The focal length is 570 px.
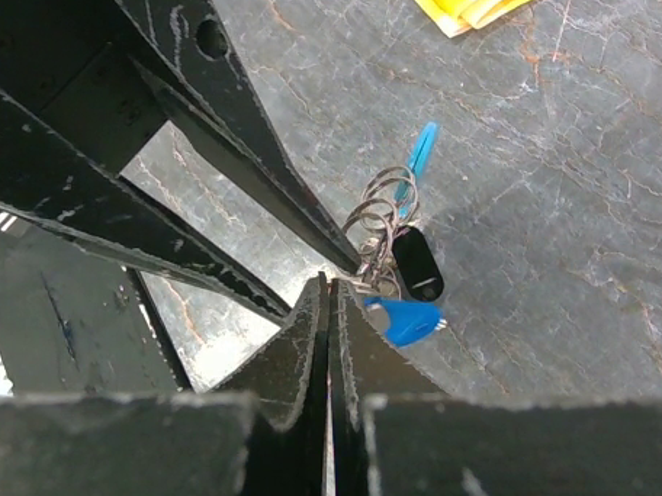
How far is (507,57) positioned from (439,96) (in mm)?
49

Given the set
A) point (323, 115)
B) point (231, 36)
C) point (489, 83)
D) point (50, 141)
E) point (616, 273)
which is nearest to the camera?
point (50, 141)

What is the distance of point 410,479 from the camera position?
3.2 centimetres

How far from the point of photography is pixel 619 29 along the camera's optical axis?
1.098ft

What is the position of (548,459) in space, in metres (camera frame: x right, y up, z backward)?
(0.012, -0.012, -0.033)

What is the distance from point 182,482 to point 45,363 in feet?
1.384

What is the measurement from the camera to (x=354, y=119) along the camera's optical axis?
14.69 inches

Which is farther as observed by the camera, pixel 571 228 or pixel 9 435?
pixel 571 228

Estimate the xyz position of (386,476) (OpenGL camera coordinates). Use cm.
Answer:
(0.3, -1.3, -3.3)

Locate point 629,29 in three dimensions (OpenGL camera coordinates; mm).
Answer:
(181, 133, -333)

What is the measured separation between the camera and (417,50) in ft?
1.213

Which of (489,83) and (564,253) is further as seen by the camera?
(489,83)

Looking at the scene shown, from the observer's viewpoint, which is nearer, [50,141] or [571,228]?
[50,141]

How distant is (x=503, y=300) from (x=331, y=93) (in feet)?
0.579

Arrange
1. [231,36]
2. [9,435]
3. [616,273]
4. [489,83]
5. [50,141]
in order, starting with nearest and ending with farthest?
[9,435] < [50,141] < [616,273] < [489,83] < [231,36]

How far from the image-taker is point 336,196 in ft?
1.202

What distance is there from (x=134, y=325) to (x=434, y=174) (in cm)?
22.4

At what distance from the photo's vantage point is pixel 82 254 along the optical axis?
412 millimetres

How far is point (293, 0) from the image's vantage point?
0.405 m

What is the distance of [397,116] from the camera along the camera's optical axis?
1.198 ft

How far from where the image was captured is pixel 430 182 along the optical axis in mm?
351

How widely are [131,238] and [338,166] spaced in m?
0.251
